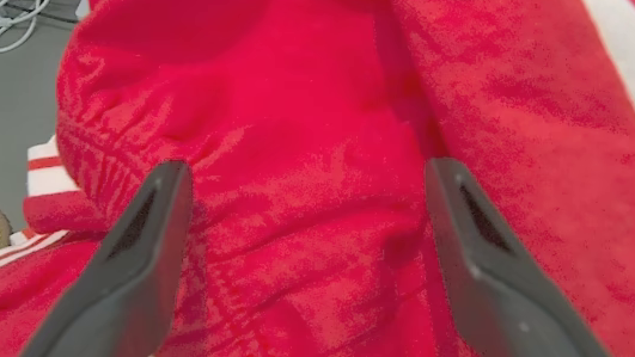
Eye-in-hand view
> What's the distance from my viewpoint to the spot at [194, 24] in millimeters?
about 122 mm
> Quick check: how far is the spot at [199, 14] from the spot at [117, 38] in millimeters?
about 18 mm
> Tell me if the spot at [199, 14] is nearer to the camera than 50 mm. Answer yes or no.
no
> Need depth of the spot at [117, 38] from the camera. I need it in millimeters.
about 122 mm
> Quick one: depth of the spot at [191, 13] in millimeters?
about 121 mm
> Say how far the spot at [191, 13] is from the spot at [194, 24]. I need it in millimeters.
about 2 mm
